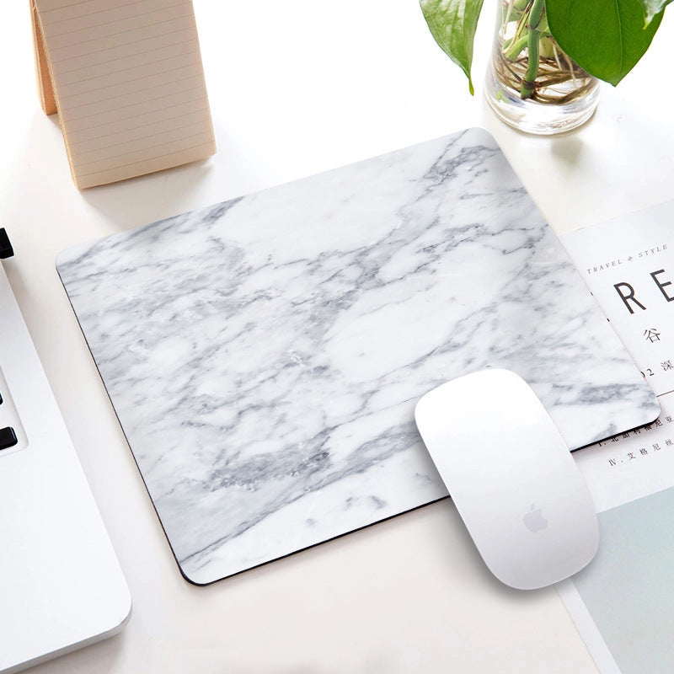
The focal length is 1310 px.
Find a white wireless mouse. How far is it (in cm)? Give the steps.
Position in the image: (510, 477)
Edge pixels: (455, 379), (564, 576)
Span in pixels = √((564 - 455)² + (576 - 379)²) = 225 px
Real span ≈ 10.6 cm
Distance from the camera = focal length × real span / span in pixels = 1310 × 10.6 / 225 = 61.7 cm
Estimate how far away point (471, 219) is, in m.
0.711
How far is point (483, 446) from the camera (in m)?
0.621
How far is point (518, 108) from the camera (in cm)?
73.6
